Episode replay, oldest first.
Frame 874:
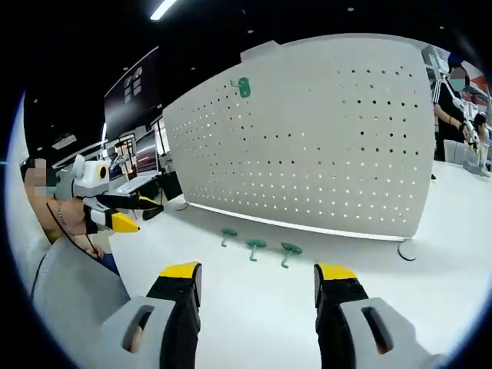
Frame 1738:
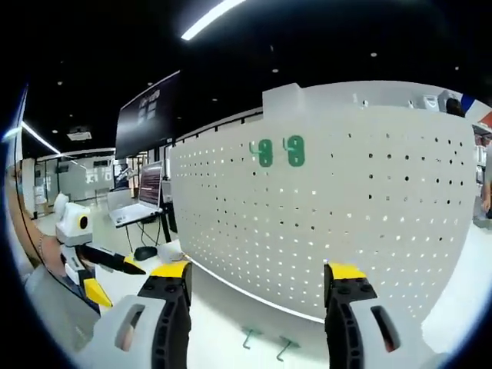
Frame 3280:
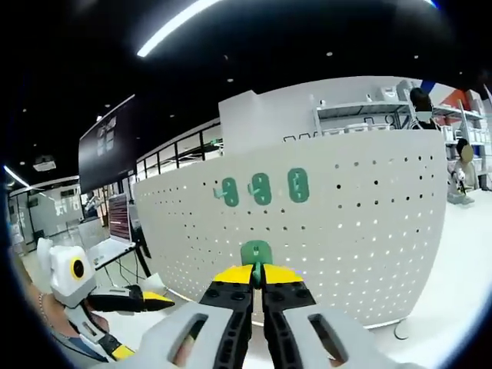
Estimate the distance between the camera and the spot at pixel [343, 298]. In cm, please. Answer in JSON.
{"value_cm": 19.8}
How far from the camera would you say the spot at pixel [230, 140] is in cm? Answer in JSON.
{"value_cm": 282.0}
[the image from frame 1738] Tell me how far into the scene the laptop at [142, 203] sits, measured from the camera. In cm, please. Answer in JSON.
{"value_cm": 80.5}
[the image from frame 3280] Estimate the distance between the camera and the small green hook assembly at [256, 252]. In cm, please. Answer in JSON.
{"value_cm": 12.5}
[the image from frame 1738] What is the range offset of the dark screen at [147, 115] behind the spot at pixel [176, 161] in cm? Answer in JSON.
{"value_cm": 17.2}
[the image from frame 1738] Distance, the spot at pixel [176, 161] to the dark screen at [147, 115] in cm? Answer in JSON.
{"value_cm": 44.6}
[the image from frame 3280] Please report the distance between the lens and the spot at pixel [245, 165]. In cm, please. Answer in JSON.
{"value_cm": 23.1}
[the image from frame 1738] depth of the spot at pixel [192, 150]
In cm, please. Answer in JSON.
{"value_cm": 38.2}
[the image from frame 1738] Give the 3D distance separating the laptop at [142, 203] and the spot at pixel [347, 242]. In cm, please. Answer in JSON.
{"value_cm": 101.1}
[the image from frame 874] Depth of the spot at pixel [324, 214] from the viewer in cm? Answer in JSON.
{"value_cm": 30.3}
